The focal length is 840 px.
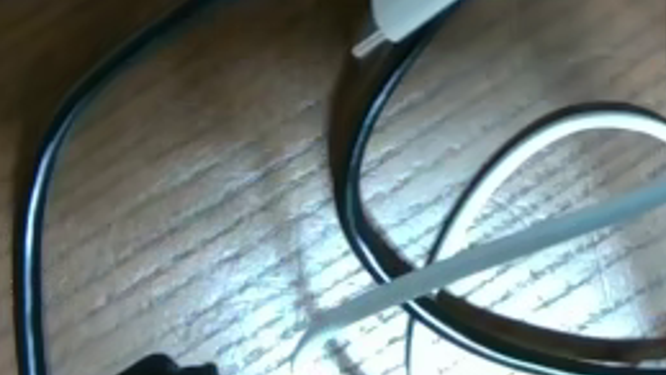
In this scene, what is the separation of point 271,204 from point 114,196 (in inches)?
0.97

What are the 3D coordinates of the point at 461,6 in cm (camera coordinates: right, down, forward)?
(2.2, -3.1, 13.8)

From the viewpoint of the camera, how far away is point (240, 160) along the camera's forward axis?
0.472 feet

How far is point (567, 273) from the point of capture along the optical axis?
15.3 centimetres

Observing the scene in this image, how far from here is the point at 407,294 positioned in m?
0.149

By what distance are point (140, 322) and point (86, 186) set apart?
0.025m

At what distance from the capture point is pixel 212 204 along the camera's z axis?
5.73 inches

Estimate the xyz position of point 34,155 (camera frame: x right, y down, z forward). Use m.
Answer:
(-0.045, -0.005, 0.141)

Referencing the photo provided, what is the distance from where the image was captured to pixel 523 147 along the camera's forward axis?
0.146 metres

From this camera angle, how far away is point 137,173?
0.143 m

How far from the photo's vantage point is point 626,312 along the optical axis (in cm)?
15.7

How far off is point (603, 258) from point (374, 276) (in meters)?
0.044

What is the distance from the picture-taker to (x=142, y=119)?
0.141 meters

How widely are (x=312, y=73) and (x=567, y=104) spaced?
0.045 metres

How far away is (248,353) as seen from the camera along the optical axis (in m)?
0.153

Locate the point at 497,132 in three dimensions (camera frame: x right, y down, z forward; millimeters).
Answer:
(29, -10, 145)

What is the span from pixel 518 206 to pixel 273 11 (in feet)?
0.180

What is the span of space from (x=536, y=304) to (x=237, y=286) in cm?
5.4
